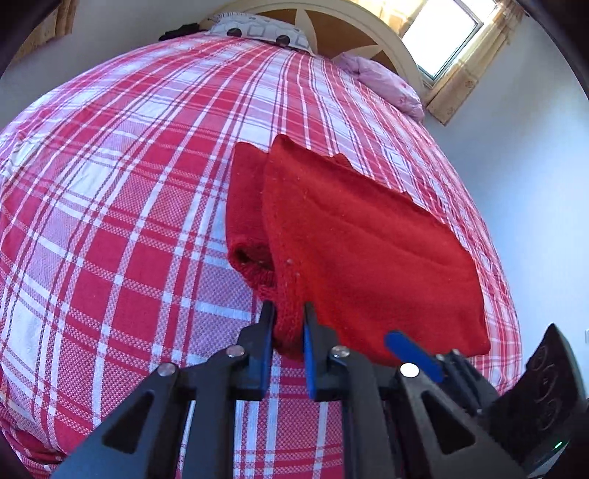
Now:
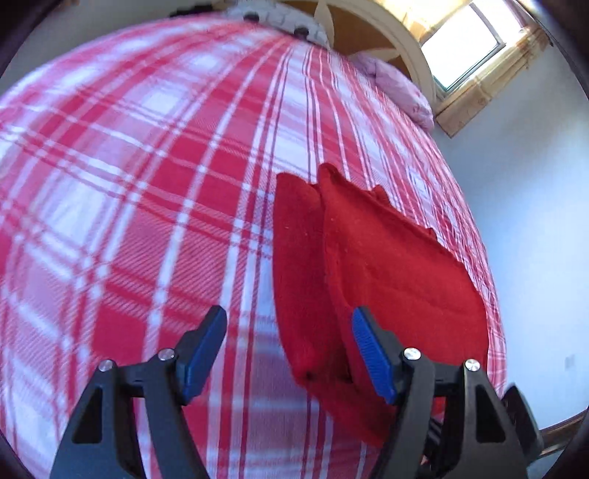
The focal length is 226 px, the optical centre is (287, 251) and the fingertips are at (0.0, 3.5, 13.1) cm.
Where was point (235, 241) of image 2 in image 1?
[199, 190]
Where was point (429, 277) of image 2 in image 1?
[400, 226]
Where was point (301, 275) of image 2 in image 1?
[247, 206]
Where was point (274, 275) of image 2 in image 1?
[226, 208]
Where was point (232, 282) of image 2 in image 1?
[194, 215]
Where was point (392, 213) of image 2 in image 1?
[351, 171]
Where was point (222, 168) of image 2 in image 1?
[196, 147]
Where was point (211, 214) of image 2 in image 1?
[183, 175]
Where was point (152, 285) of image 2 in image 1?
[136, 216]
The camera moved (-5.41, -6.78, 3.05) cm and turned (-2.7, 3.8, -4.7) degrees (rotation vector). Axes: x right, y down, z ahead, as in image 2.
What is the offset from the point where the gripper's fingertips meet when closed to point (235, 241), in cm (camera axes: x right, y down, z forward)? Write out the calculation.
In image 1: (199, 190)
Lens distortion: too large to triangulate
Depth by eye ≈ 16.0 cm
Right of the camera = (x − centre x) × depth / focal length = (235 − 287) × 16.0 / 226 = -3.7 cm
Down from the camera = (y − centre y) × depth / focal length = (241 − 251) × 16.0 / 226 = -0.7 cm
From the fingertips = (right, down, depth) − fingertips = (-3.7, -0.7, 16.0) − (0.0, 3.5, 13.1) = (-3.7, -4.2, 2.9) cm
Would the fingertips close on that exact spot? no
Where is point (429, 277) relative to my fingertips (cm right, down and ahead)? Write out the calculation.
In image 1: (400, 226)
Lens distortion: too large to triangulate
Depth by eye ≈ 24.6 cm
Right of the camera ≈ 18.0 cm
Down from the camera ≈ 3.3 cm
From the fingertips = (right, down, depth) − fingertips = (18.0, 3.3, 24.6) − (0.0, 3.5, 13.1) = (18.0, -0.2, 11.5) cm
Would the fingertips close on that exact spot? no
